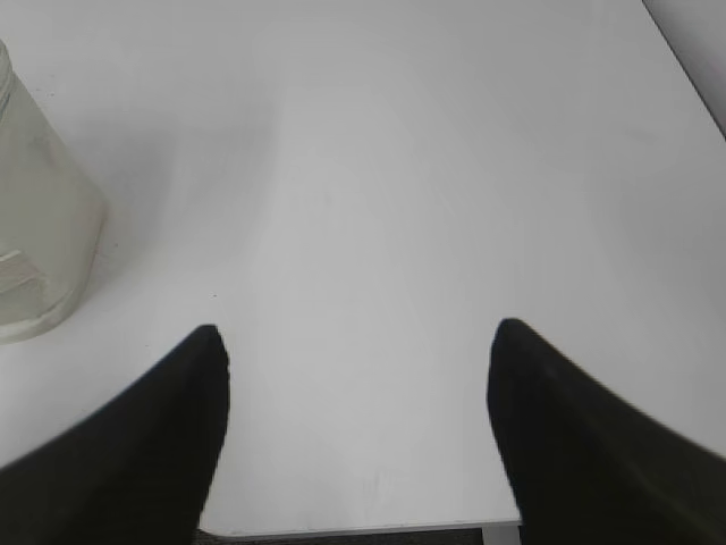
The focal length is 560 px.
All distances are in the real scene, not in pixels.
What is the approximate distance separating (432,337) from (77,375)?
0.778ft

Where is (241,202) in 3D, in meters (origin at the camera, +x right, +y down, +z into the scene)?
(-0.100, -0.040, 0.448)

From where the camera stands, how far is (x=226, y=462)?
33.6cm

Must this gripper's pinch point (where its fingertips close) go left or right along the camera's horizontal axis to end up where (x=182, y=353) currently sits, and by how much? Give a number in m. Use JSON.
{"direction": "left", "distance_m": 0.032}

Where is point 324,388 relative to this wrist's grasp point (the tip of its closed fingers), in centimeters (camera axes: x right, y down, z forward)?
(-2.5, 6.3, 23.7)

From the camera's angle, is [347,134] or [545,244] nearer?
[545,244]

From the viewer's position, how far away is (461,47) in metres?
0.540

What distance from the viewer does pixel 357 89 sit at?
0.514 metres

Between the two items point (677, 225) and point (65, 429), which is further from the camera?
point (677, 225)

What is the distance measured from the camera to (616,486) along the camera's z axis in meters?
0.067

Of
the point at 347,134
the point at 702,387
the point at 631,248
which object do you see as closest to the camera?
the point at 702,387

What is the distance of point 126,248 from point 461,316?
25.7 cm

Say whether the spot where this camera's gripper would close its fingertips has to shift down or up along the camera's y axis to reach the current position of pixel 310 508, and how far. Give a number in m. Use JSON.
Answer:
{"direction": "down", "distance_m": 0.121}

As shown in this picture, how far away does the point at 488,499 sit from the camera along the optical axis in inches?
12.51

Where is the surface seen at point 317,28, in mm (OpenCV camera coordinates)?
(-49, -226, 566)

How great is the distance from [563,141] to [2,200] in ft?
1.326

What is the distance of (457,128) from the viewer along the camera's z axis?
480mm

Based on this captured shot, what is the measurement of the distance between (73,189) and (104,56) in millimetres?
226

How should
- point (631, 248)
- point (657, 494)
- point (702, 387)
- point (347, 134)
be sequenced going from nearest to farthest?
point (657, 494), point (702, 387), point (631, 248), point (347, 134)

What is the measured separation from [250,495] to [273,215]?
0.205m

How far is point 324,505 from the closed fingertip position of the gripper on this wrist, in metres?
0.233

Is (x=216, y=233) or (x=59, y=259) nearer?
(x=59, y=259)

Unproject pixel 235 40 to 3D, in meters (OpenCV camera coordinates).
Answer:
(-0.131, -0.213, 0.563)

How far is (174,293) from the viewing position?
404 mm

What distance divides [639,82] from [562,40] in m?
0.085

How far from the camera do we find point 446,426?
341mm

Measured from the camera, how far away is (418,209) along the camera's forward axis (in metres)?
0.434
